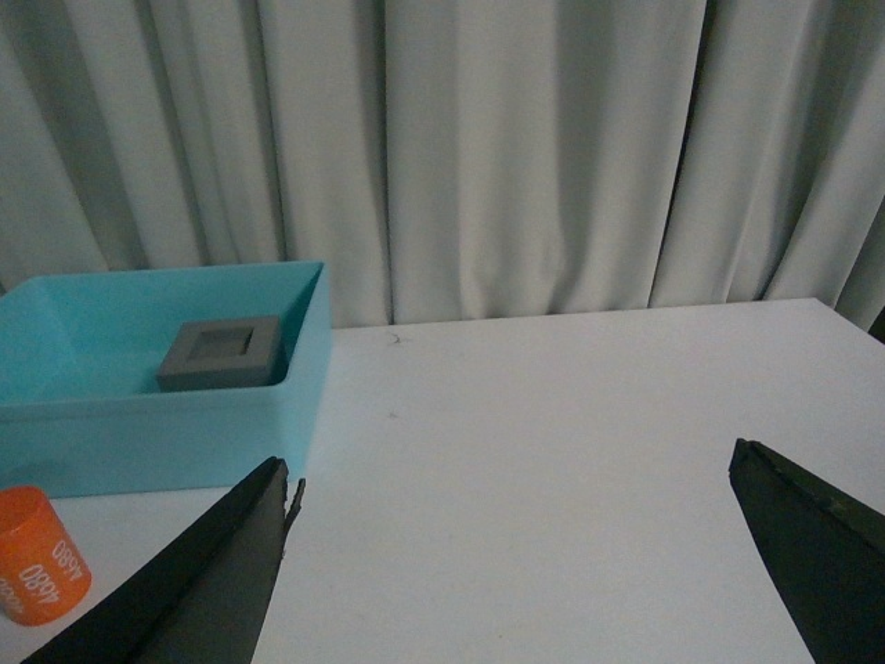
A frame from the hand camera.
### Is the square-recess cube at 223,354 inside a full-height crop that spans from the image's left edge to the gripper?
yes

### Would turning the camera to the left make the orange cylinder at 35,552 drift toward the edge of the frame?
no

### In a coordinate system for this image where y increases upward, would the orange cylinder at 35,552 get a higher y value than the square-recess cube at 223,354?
no

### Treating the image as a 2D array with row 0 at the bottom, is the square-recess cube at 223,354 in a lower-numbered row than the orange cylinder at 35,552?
no

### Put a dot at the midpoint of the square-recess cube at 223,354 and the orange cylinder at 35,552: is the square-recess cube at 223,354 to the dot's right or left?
right

